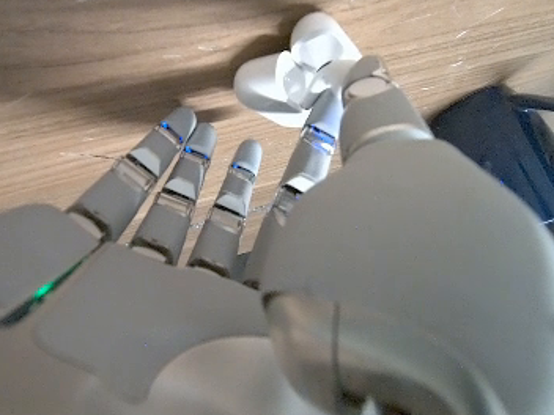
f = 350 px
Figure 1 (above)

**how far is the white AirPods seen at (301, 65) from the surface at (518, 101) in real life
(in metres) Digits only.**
0.233

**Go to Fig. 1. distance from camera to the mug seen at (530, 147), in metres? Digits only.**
0.289

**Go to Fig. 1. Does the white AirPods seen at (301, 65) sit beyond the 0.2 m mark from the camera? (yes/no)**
No.

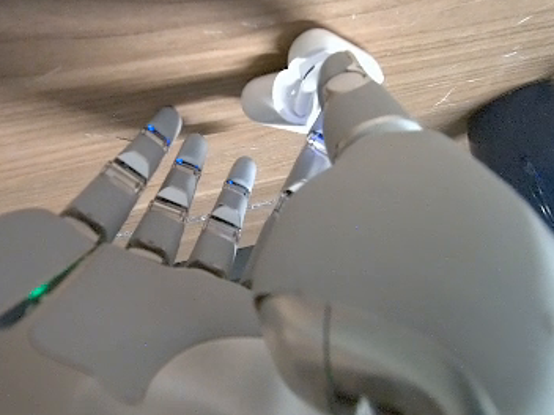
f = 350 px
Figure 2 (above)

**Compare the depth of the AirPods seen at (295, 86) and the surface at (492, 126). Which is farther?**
surface at (492, 126)

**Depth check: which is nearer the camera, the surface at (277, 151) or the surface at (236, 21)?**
surface at (236, 21)

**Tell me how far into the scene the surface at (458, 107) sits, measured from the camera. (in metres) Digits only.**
0.290

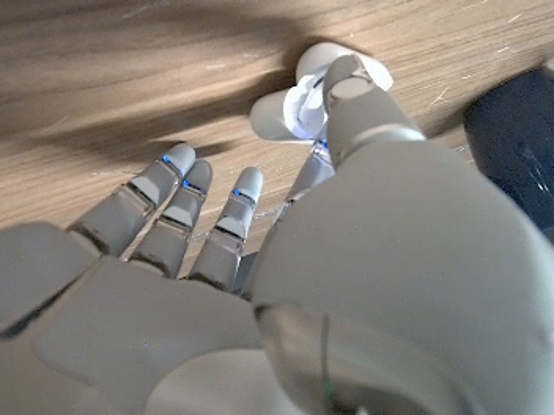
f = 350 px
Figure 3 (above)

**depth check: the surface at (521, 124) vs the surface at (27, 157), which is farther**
surface at (521, 124)

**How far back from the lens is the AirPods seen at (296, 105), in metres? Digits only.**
0.145

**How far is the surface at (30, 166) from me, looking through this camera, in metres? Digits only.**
0.141

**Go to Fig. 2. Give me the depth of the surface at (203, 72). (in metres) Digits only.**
0.156

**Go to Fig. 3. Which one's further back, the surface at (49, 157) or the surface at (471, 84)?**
surface at (471, 84)

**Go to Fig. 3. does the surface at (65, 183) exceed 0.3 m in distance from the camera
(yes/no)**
No.

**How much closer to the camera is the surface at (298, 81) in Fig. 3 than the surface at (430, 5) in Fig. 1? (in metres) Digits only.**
0.033

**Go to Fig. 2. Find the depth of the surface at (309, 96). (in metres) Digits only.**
0.152

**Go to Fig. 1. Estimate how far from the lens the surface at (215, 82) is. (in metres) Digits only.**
0.173

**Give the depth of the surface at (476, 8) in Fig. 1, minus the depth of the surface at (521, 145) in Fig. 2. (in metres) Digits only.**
-0.093

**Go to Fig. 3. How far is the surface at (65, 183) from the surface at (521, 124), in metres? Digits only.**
0.322

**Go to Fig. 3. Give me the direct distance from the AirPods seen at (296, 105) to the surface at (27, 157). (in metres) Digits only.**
0.117

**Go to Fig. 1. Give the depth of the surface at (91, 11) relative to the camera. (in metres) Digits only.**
0.113

